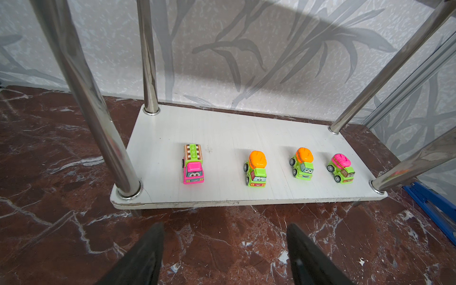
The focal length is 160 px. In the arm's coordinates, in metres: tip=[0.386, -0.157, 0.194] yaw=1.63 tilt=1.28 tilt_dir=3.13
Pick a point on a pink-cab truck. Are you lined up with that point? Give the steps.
Pink-cab truck: pixel (192, 161)
Where the gripper would land if lowered straight down: (192, 283)
Gap right in the picture ≈ -0.027 m
Gap up in the picture ≈ 0.113 m
Picture right, in the arm's axes = (cos(yaw), sin(yaw)) = (cos(1.63), sin(1.63)) = (-0.059, 0.998)
Picture up, in the arm's axes = (-sin(yaw), cos(yaw)) = (-0.998, -0.059)
Move = gap right × picture right + gap up × picture up = -0.027 × (-0.059, 0.998) + 0.113 × (-0.998, -0.059) = (-0.111, -0.034) m
Goal = tip + move = (0.386, -0.157) + (-0.111, -0.034) = (0.275, -0.191) m
Distance to move = √((-0.111)² + (-0.034)²) = 0.116 m
Lined up (within 0.02 m)? 0.116 ≥ 0.02, so no
